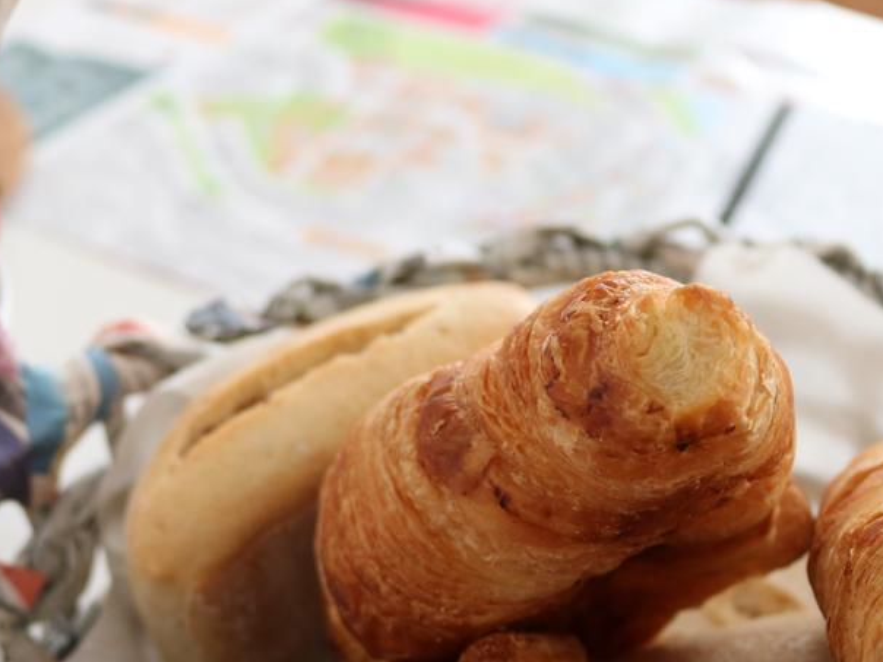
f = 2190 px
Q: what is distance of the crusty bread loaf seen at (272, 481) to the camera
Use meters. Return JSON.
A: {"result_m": 0.470}
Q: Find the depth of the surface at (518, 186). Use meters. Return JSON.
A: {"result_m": 0.690}
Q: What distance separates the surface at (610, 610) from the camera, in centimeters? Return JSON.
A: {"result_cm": 45.7}
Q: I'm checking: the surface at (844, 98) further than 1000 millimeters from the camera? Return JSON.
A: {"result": false}
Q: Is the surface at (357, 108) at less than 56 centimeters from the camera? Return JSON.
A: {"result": false}
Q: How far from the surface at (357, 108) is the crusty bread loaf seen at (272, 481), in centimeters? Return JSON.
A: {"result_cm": 29.6}
